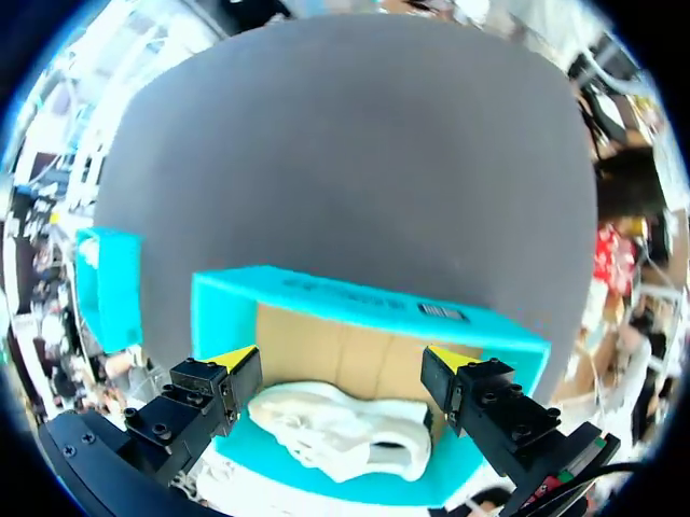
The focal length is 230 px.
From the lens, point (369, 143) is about 302 mm away.
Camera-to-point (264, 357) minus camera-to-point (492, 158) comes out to 75 mm.
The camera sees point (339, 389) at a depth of 319 mm.
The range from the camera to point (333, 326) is 315 mm.
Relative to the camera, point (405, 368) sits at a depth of 299 mm.
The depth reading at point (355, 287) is 293 mm.
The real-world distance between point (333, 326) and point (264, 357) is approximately 136 mm.
